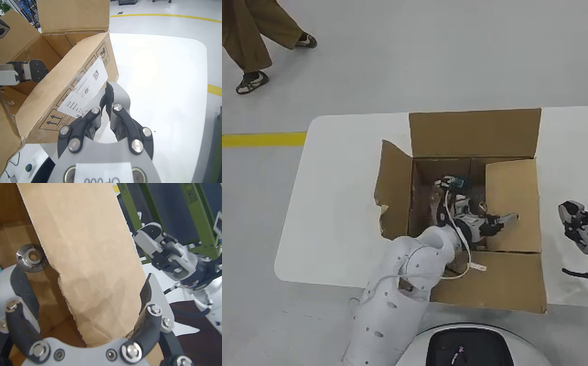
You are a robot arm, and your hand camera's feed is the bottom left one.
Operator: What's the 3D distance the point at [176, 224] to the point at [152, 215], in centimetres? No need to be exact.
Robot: 20 centimetres
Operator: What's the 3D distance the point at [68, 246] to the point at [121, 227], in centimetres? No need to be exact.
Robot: 8 centimetres
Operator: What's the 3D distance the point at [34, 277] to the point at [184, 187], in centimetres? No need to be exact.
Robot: 81 centimetres
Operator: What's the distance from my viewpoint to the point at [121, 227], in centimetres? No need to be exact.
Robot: 18 centimetres
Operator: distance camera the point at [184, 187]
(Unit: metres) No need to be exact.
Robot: 0.65 metres
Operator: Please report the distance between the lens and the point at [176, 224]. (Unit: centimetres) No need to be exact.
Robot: 103 centimetres
